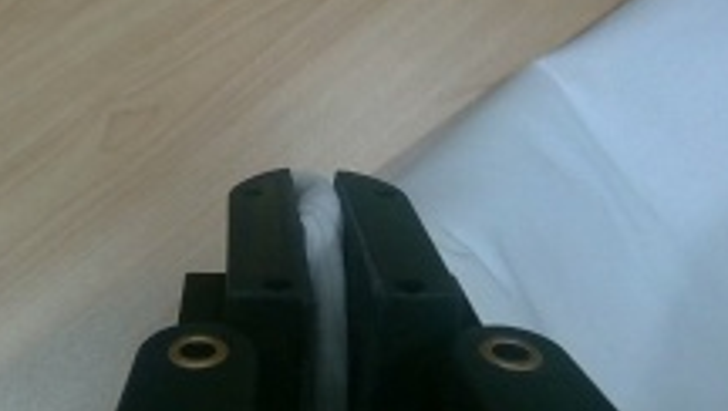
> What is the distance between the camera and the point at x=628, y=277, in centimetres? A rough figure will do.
20
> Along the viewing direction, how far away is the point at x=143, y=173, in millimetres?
205
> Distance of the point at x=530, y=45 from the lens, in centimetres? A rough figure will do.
25
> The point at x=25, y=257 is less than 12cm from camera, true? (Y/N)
N.
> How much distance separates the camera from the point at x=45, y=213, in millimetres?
194
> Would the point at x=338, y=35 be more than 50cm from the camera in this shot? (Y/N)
N.
